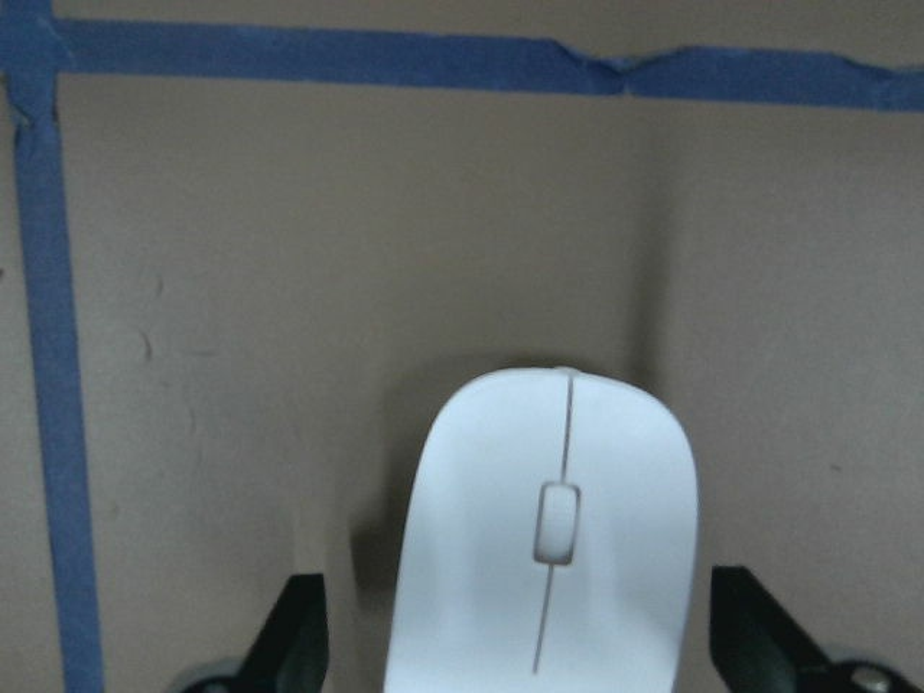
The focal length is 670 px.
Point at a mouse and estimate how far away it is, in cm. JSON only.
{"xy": [550, 545], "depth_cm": 12.9}
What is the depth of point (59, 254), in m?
0.138
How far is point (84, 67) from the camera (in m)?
0.130
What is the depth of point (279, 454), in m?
0.147
